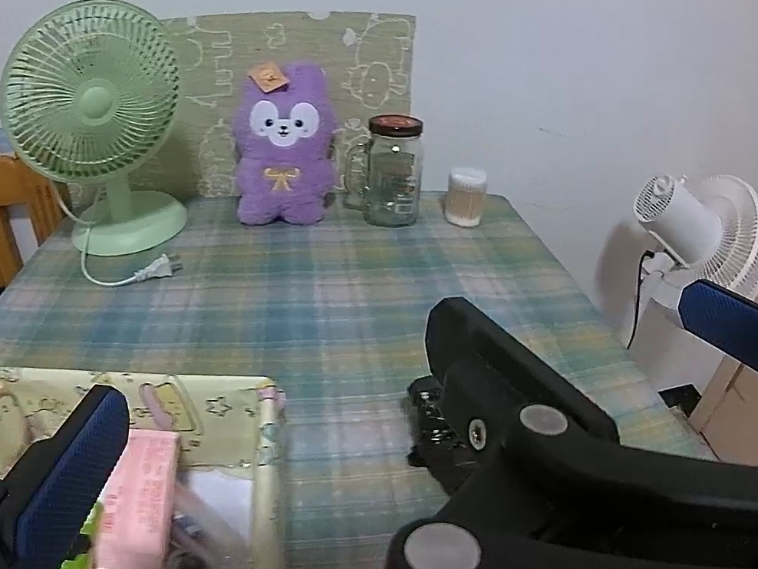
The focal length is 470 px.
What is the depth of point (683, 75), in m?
0.65
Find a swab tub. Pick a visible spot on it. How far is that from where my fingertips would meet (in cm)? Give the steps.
Where the fingertips would meet: at (317, 379), depth ≈ 13.1 cm
Swab tub: at (466, 197), depth ≈ 62.6 cm
Forward = object depth − fingertip depth = 62.6 − 13.1 = 49.5 cm
Right of the fingertips ≈ 20.5 cm
Down from the fingertips ≈ -11.5 cm
Total distance = √(forward² + right² + down²) = √(49.5² + 20.5² + (-11.5)²) = 54.8 cm
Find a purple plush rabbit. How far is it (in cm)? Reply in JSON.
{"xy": [286, 148], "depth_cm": 60.6}
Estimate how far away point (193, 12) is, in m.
0.59
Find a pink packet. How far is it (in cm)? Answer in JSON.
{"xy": [140, 495], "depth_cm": 22.9}
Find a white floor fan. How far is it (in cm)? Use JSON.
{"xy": [703, 234], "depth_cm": 58.5}
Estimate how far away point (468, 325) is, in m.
0.09
